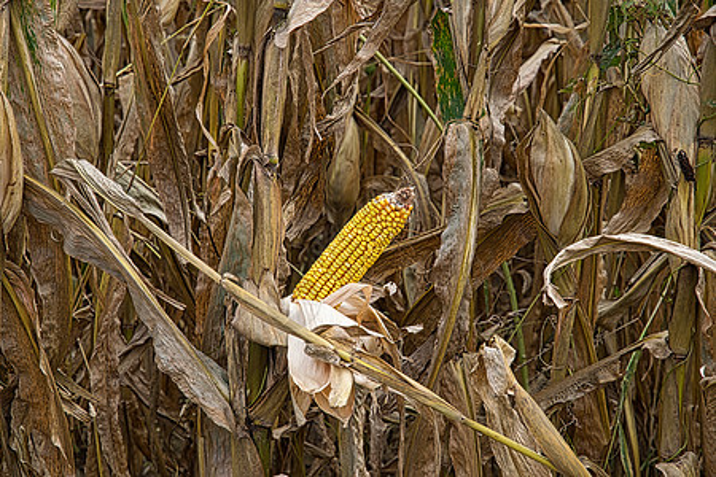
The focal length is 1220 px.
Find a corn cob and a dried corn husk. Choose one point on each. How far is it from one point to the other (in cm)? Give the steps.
Corn cob: pixel (357, 245), depth ≈ 150.0 cm
Dried corn husk: pixel (554, 180), depth ≈ 158.5 cm
Difference across the image ≈ 27.0 cm
Depth difference = 158.5 − 150.0 = 8.5 cm
Straight-line distance = √(difference across the image² + depth difference²) = √(27.0² + 8.5²) = 28.3 cm
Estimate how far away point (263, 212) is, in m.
1.450
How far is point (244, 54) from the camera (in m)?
1.472
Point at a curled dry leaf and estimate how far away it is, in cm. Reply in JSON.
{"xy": [123, 269], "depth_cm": 148.1}
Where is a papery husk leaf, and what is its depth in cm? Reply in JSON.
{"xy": [457, 231], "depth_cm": 152.9}
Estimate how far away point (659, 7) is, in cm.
166.6
